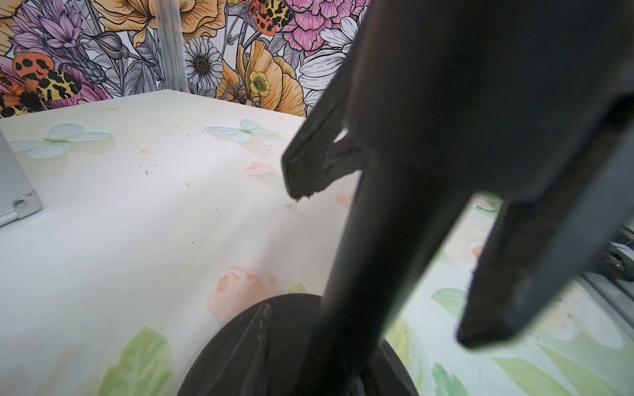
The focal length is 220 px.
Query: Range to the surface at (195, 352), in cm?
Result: 11.9 cm or so.
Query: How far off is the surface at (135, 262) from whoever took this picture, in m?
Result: The depth is 0.158 m.
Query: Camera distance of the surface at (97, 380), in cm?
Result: The surface at (97, 380) sits about 10.4 cm away.
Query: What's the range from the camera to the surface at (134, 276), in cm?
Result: The camera is 14.9 cm from the surface at (134, 276).
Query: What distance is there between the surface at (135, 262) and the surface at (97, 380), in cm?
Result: Roughly 6.9 cm in a straight line.
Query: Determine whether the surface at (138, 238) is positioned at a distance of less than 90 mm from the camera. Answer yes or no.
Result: No
